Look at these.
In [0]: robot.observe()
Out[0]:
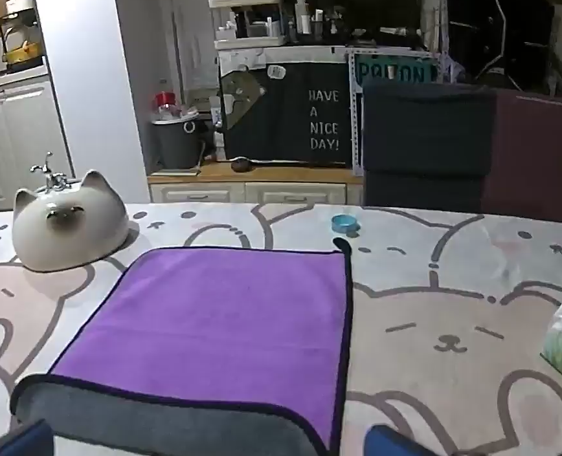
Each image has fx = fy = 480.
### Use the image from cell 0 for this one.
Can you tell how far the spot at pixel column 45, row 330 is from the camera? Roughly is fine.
About 510 millimeters from the camera.

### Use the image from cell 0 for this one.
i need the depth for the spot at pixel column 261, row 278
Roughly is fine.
Roughly 584 millimeters.

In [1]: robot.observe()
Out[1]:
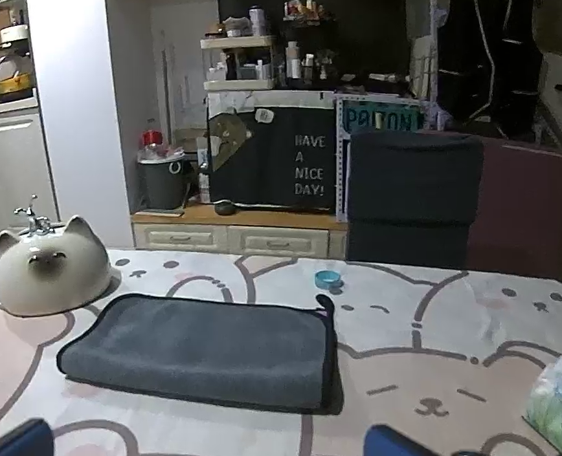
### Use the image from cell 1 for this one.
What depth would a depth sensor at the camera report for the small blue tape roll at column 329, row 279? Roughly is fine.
Estimated at 699 millimeters.

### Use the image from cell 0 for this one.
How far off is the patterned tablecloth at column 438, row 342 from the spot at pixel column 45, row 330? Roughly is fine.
Roughly 443 millimeters.

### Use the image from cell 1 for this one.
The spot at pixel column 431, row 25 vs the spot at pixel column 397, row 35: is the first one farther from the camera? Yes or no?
No

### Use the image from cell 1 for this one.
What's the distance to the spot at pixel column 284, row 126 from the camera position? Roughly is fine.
I'd say 2235 millimeters.

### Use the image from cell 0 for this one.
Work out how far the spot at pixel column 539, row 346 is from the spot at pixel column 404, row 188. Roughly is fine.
~939 millimeters

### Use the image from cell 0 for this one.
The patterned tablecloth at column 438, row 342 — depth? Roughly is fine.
That's 473 millimeters.

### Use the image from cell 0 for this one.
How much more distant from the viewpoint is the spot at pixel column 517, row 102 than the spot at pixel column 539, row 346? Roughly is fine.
The spot at pixel column 517, row 102 sits 1267 millimeters further back.

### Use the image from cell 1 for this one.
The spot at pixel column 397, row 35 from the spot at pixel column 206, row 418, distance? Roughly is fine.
That's roughly 2322 millimeters.

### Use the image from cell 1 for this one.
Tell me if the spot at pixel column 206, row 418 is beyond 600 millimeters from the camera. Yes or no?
No

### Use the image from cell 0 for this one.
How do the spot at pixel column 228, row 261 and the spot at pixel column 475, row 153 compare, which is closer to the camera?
The spot at pixel column 228, row 261 is the nearer one.

